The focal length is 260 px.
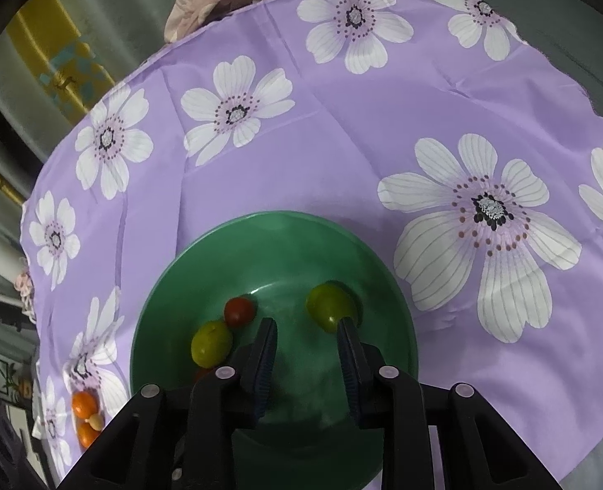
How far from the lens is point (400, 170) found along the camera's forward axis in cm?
26.4

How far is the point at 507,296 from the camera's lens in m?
0.162

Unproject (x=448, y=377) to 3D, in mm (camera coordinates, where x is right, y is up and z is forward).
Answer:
(109, -98, 148)

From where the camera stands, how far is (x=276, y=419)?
169 mm

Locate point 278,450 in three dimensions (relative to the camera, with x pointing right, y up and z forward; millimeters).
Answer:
(-20, -159, 151)

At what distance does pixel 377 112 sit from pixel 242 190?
9.04 inches

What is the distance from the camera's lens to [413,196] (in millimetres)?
239

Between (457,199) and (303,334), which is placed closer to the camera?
(303,334)

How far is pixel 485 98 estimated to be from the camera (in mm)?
293

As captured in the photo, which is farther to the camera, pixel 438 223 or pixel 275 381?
pixel 438 223

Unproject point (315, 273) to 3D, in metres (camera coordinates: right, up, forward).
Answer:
(0.011, -0.023, 0.204)

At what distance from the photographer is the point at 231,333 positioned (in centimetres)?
21.0

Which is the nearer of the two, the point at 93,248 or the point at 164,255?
the point at 164,255

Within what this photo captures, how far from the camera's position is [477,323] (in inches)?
6.32

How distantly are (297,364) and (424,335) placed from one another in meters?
0.103

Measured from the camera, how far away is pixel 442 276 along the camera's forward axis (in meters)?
0.190

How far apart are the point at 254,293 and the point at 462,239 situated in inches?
7.81

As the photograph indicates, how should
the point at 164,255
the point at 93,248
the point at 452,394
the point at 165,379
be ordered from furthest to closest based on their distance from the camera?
1. the point at 93,248
2. the point at 164,255
3. the point at 165,379
4. the point at 452,394

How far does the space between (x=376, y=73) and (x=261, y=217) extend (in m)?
0.414

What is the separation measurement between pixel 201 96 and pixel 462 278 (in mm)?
529

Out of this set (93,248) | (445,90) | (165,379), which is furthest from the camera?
(93,248)

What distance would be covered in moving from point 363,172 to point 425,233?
0.102 metres

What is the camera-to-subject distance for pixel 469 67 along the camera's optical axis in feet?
0.992
